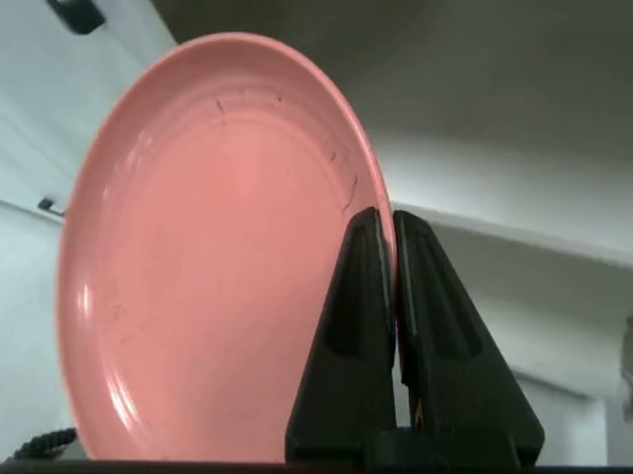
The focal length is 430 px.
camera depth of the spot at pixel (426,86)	41.3 cm
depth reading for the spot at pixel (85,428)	18.0 cm
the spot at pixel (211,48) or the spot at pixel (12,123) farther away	The spot at pixel (12,123)
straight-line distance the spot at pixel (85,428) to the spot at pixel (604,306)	54.3 cm
